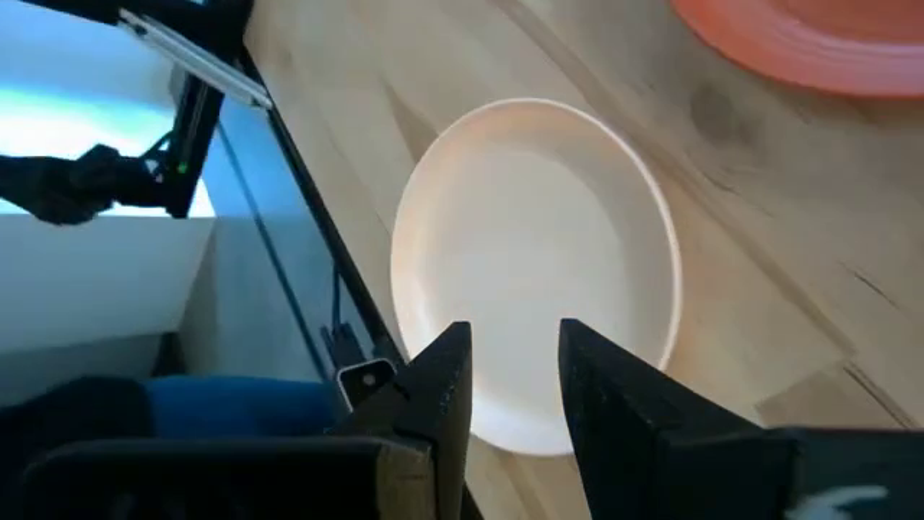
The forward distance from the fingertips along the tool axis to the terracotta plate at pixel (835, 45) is 76 mm.
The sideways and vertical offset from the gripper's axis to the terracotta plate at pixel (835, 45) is 112 mm right and 69 mm up.
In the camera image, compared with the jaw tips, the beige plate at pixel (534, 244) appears higher.
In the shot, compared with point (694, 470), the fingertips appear higher.
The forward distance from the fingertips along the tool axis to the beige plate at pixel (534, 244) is 151 mm.
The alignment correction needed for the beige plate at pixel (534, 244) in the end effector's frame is 25 mm right and 27 mm down.
